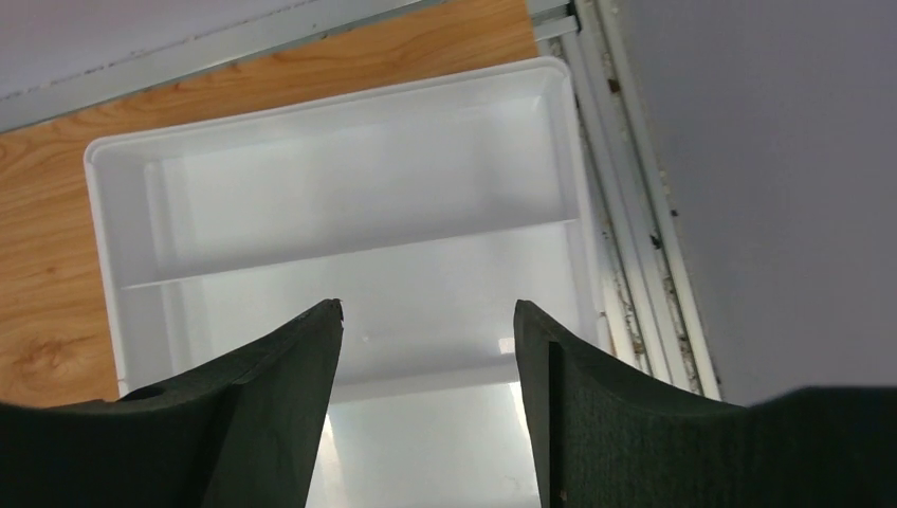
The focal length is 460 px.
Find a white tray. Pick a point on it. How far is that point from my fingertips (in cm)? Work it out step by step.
Where the fingertips would meet: at (426, 311), depth ≈ 14.9 cm
White tray: at (390, 198), depth ≈ 28.0 cm
Ahead = object depth - fingertip depth = 28.0 - 14.9 = 13.1 cm
Right of the fingertips ≈ -2.7 cm
Down from the fingertips ≈ -5.2 cm
Distance = sqrt(ahead^2 + right^2 + down^2) = sqrt(13.1^2 + (-2.7)^2 + (-5.2)^2) = 14.4 cm
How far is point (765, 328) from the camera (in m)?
0.24
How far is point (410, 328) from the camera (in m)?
0.28
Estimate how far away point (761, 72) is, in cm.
19.2
